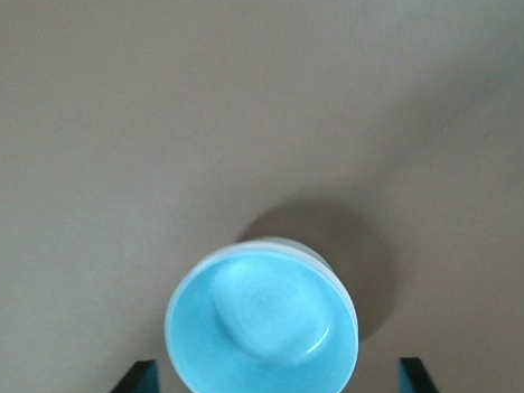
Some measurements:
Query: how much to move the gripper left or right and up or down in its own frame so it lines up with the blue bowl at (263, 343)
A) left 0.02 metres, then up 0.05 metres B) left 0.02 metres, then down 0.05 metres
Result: B) left 0.02 metres, then down 0.05 metres
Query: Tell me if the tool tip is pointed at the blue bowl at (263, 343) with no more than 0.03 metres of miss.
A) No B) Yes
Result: A) No
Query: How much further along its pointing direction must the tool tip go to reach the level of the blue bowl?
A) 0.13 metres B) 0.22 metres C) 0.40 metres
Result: A) 0.13 metres
